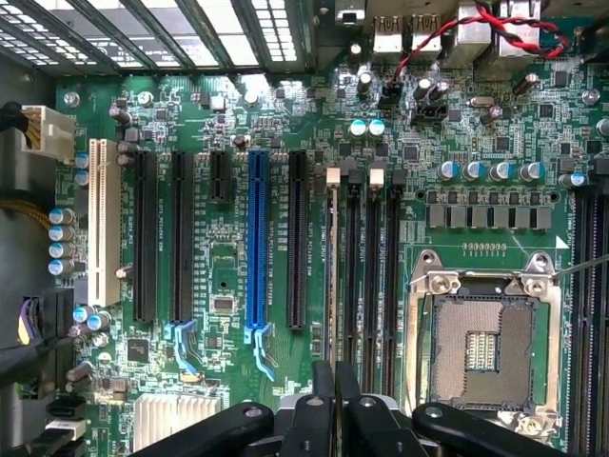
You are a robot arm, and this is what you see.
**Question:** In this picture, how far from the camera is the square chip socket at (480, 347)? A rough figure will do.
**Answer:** Looking through the camera, the square chip socket at (480, 347) is about 191 mm away.

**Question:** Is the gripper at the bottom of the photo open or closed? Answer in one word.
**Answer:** Closed

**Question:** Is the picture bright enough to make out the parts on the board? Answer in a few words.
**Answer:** Yes, it's brightly lit

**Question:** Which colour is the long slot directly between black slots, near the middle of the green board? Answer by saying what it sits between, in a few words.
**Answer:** Blue slot, between black slots

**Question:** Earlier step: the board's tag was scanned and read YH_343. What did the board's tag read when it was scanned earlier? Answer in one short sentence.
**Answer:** The tag read YH_343.

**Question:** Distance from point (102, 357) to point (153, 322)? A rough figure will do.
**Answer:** From point (153, 322) to point (102, 357) it is 36 mm.

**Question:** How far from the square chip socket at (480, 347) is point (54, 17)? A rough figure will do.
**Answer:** The actual distance between point (54, 17) and the square chip socket at (480, 347) is close to 244 mm.

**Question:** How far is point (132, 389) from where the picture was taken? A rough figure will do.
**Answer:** The z-distance from the camera to point (132, 389) is 206 mm.

